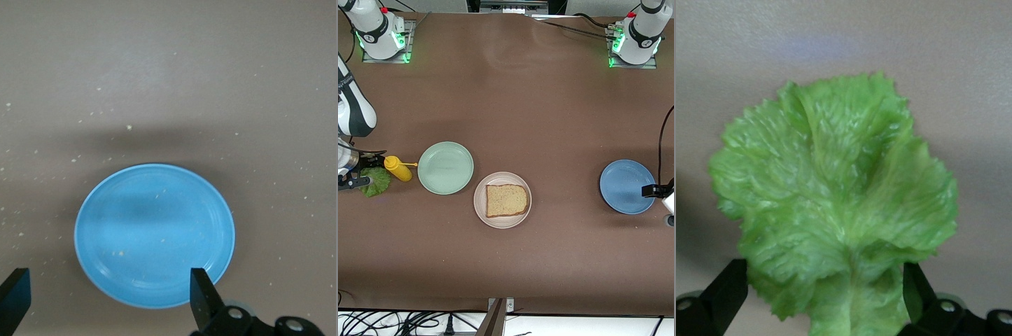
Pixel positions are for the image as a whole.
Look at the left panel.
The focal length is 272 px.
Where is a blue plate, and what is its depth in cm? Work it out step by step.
Pixel: (154, 234)
Endpoints: (74, 236), (234, 236)
Size in pixels = 234 − 74 = 160 px
True size ≈ 20.0 cm
Distance from the camera = focal length × true size ÷ size in pixels = 272 × 20.0 ÷ 160 = 34.0 cm
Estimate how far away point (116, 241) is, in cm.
36.0
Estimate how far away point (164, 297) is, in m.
0.366
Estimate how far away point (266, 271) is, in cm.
37.2
